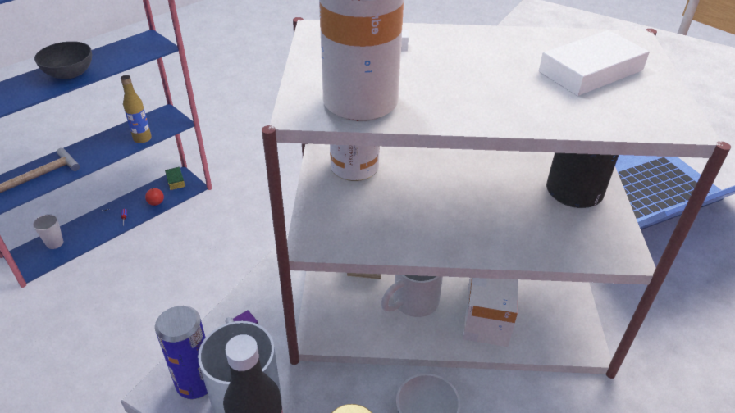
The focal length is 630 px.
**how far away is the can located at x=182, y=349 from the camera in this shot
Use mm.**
739 mm

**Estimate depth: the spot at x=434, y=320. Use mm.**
896 mm

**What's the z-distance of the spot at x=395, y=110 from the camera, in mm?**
628 mm

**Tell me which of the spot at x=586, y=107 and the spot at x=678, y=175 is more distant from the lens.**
the spot at x=678, y=175

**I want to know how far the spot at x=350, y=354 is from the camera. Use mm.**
852 mm

